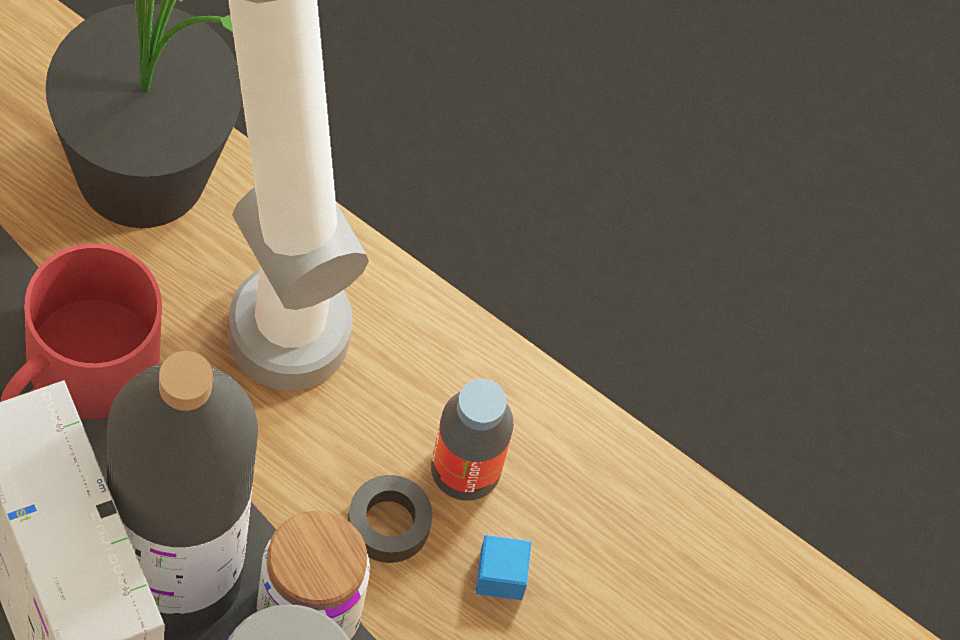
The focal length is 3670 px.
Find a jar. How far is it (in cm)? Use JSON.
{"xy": [317, 568], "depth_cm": 225.9}
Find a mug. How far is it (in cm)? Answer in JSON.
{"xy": [89, 326], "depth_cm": 241.6}
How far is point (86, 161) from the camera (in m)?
2.35
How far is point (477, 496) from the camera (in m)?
2.39
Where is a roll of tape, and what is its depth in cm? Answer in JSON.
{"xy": [402, 496], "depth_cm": 237.8}
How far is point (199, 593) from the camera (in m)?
2.28
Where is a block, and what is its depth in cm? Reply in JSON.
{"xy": [503, 567], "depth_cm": 234.7}
